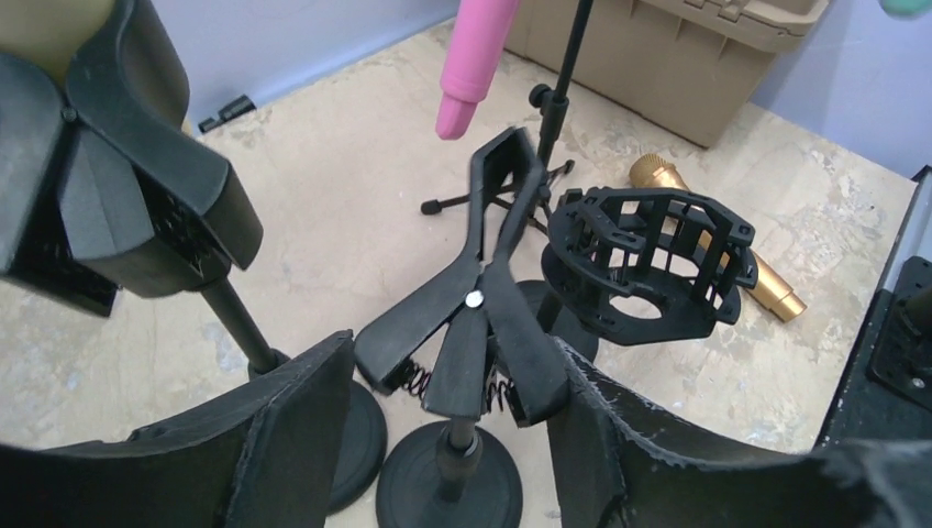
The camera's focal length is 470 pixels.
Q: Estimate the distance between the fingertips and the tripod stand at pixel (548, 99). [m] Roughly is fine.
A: 0.31 metres
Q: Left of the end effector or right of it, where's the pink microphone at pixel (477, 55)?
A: right
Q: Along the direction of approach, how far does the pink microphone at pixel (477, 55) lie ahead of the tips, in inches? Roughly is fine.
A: 8 inches
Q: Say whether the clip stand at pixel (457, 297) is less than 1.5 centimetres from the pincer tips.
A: no
